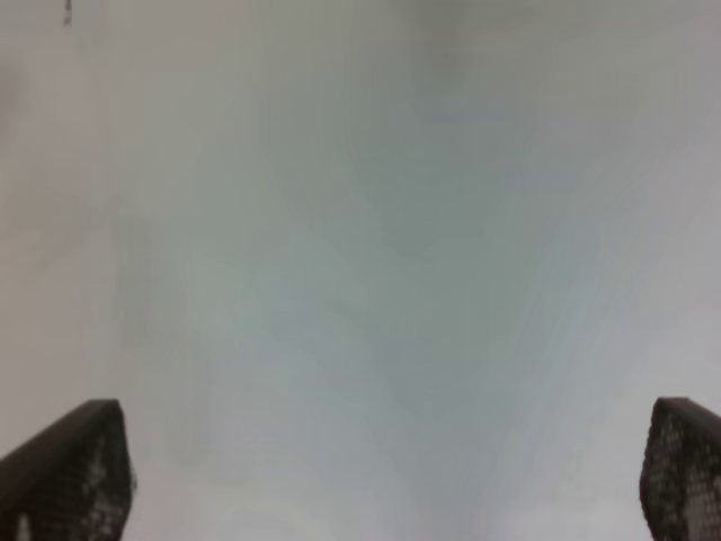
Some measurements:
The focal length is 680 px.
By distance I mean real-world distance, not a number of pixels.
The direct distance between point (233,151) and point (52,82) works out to 64 mm.
